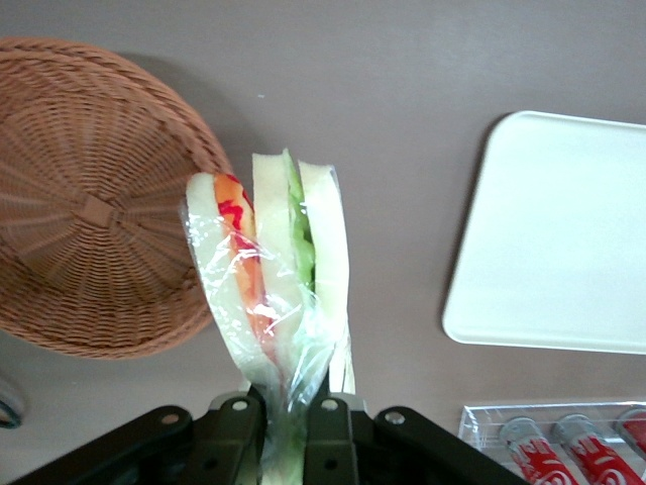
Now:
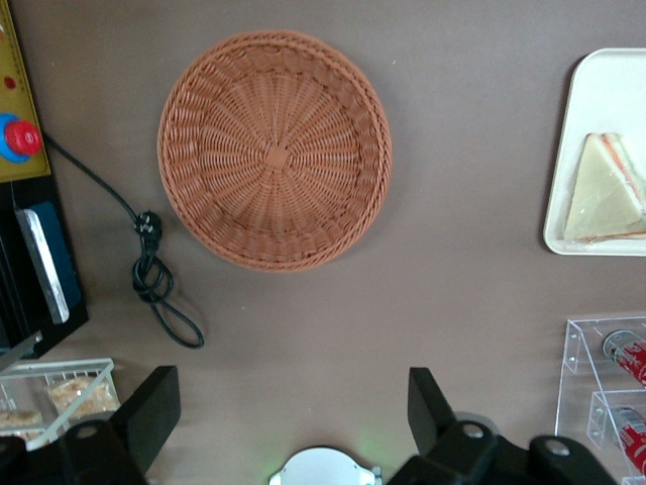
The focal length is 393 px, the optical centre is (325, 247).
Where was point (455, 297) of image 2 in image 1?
hidden
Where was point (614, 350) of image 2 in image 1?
[509, 442]
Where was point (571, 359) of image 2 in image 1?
hidden
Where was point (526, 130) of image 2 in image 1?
[431, 198]
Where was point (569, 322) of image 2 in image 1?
[466, 409]
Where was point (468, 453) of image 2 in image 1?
on the gripper
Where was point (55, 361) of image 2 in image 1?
out of view
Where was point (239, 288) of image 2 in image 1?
[66, 360]
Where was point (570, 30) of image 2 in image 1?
[492, 81]
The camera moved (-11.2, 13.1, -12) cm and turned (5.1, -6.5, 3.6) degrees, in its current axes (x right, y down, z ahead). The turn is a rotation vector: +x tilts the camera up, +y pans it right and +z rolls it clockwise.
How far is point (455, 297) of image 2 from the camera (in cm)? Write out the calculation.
Match in image 1: hidden, so can't triangulate
Estimated depth ≈ 59.0 cm
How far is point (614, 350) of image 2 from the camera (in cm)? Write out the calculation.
Match in image 1: (509, 442)
Lens distortion: small
Corrected for the turn = (509, 442) rotated by (-5.1, 6.5, -3.6) degrees = (593, 488)
Disparity in y = 488 - 350 = 138 px
Pixels from centre = 488 - 247 = 241 px
Depth = (focal length * move down - pixels from centre * move ahead) / disparity = (393 * 13.1 - 241 * (-12)) / 138 = (5148.3 - (-2892)) / 138 = 8040.3 / 138 = 58.3 cm
